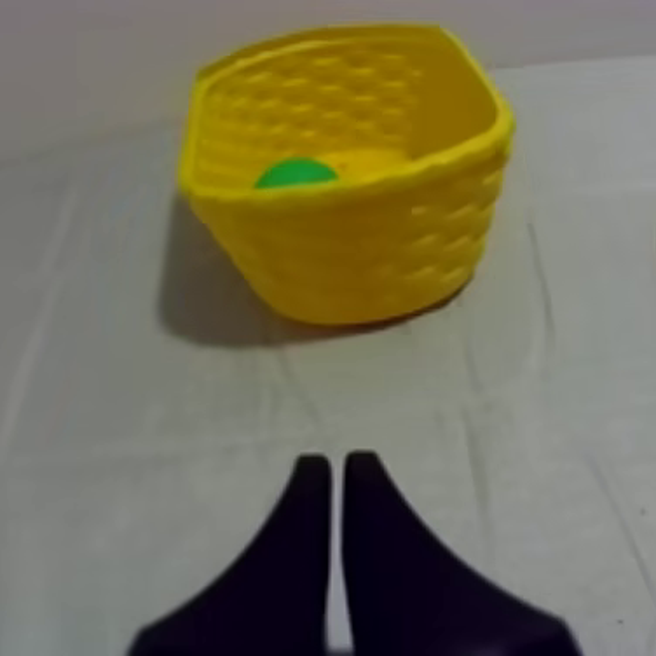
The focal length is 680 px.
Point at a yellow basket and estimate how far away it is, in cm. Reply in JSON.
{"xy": [370, 98], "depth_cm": 51.1}
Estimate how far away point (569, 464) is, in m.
0.32
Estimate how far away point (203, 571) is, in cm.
31.1
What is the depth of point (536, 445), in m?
0.34
